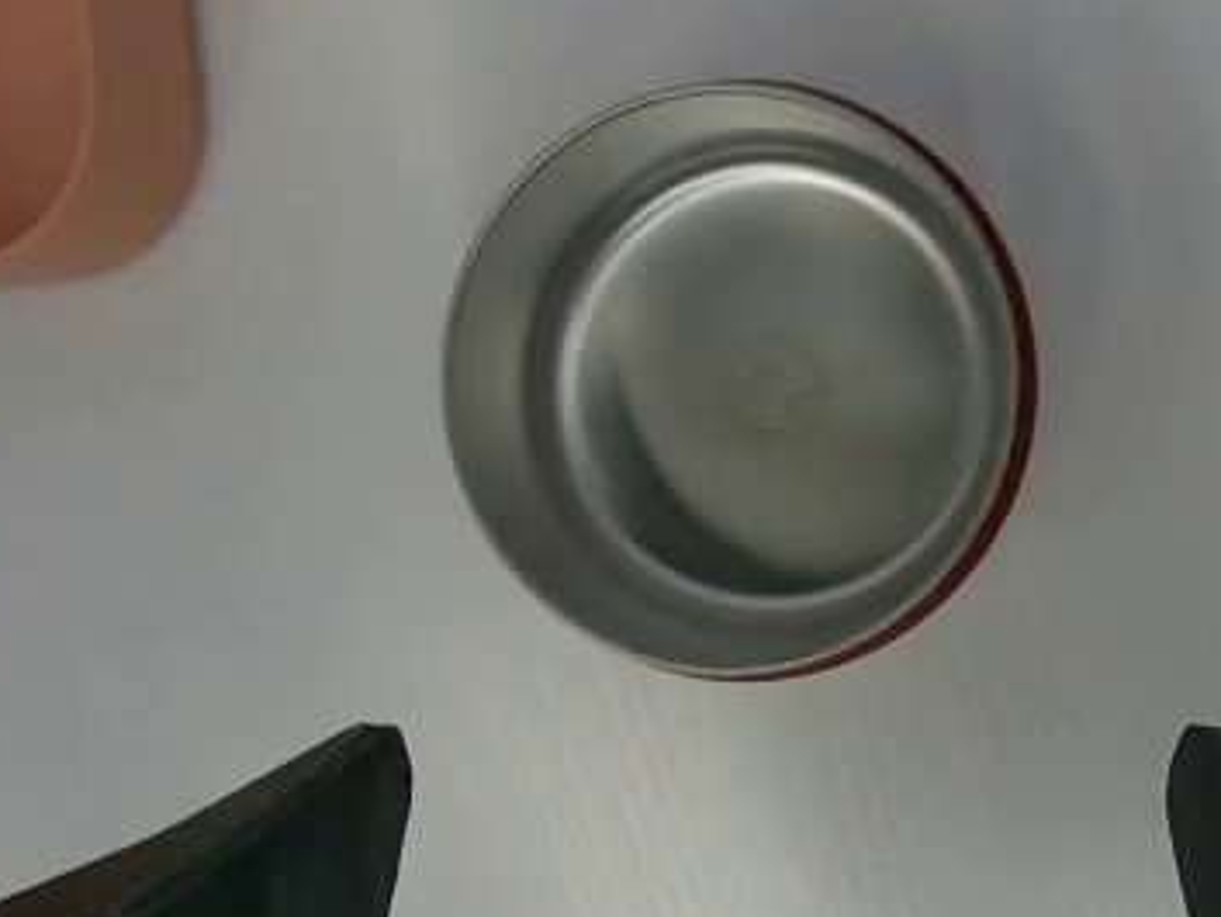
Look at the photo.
280 mm: is the round metal container wider than that?
Answer:
no
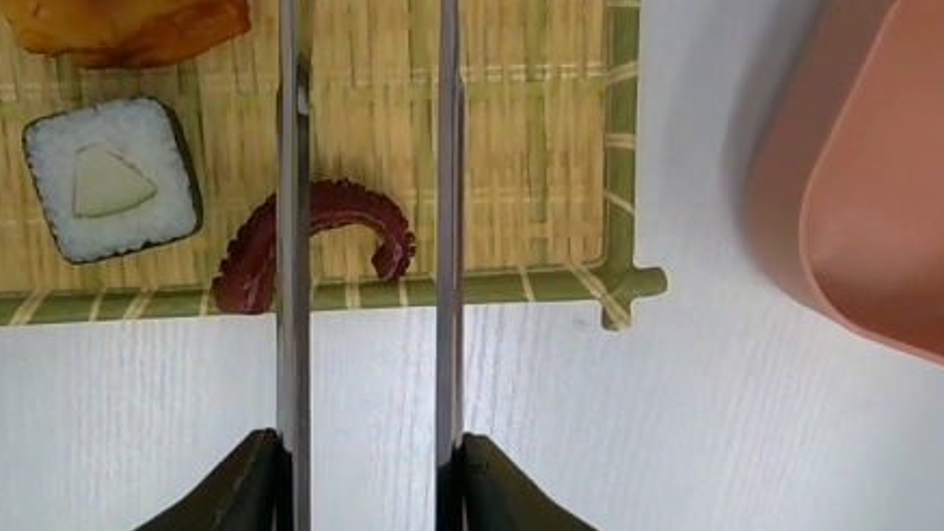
100 mm: is the sushi roll wider than that?
Answer:
no
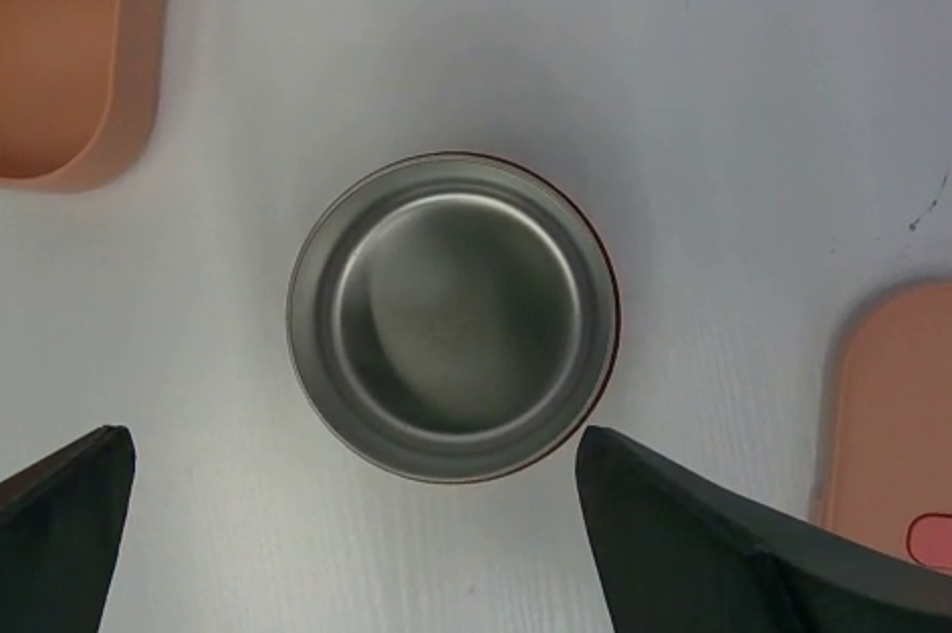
85 mm: is the metal bowl wider than that?
Answer:
yes
